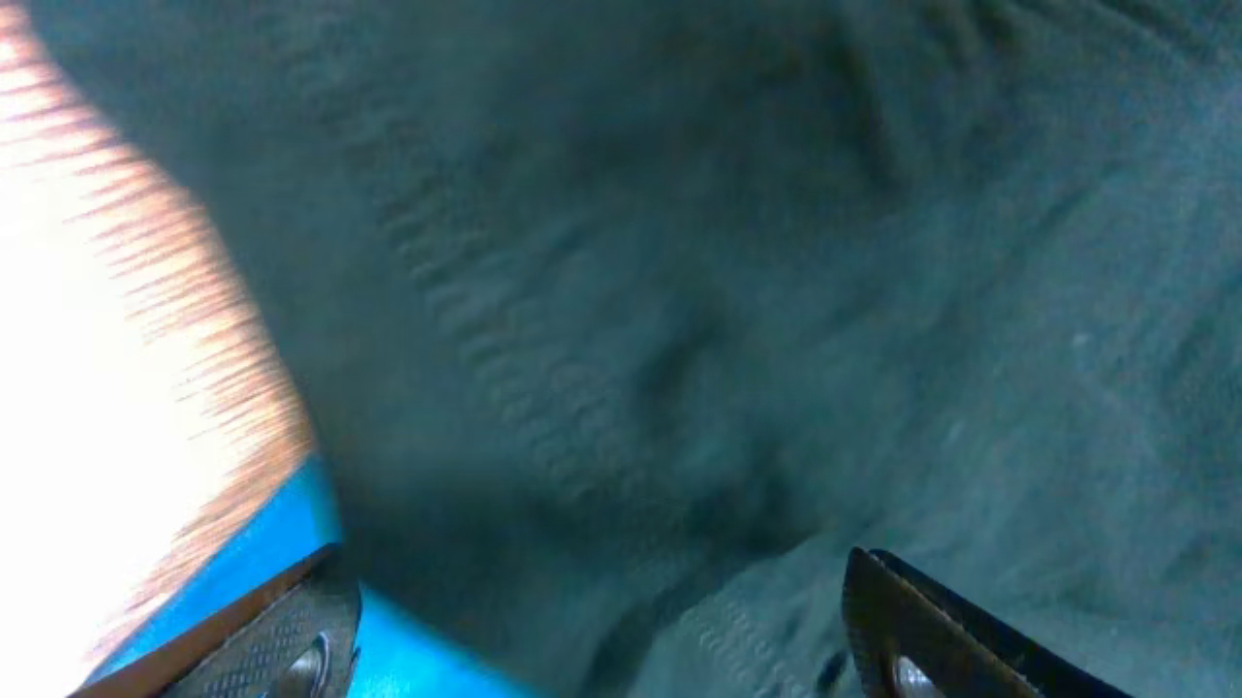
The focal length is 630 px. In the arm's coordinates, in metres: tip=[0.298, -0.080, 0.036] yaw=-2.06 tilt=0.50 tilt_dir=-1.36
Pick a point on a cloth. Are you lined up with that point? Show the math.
Cloth: at (744, 282)
Spot straight below the gripper: (538, 488)
Gap right in the image ≈ 0.050 m
Gap up in the image ≈ 0.044 m
Image right, in the arm's axes = (cos(yaw), sin(yaw)) = (cos(-2.06), sin(-2.06)) = (-0.470, -0.883)
Image up, in the arm's axes = (-sin(yaw), cos(yaw)) = (0.883, -0.470)
Move = gap right × image right + gap up × image up = 0.050 × (-0.470, -0.883) + 0.044 × (0.883, -0.470) = (0.015, -0.065) m
Goal = tip + move = (0.298, -0.080) + (0.015, -0.065) = (0.313, -0.145) m
Distance to move = √(0.015² + (-0.065)²) = 0.067 m
Lined up (within 0.02 m)? 0.067 ≥ 0.02, so no
